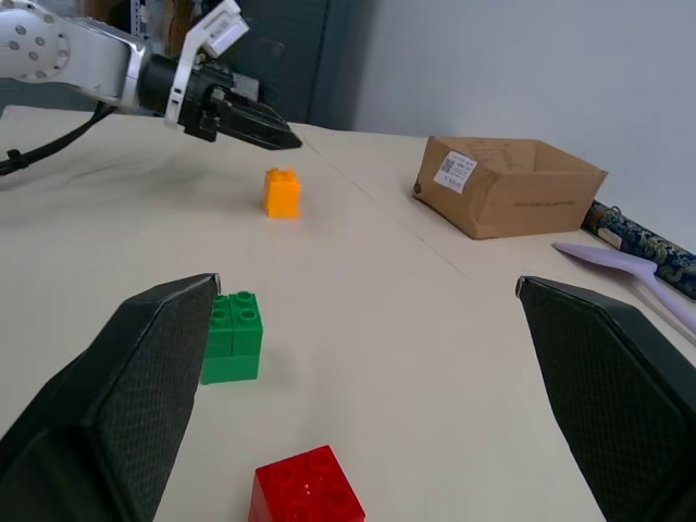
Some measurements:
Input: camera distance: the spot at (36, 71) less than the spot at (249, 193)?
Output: yes
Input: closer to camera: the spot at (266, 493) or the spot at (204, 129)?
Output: the spot at (266, 493)
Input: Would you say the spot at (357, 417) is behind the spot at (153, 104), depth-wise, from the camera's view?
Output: no
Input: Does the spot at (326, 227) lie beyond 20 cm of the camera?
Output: yes
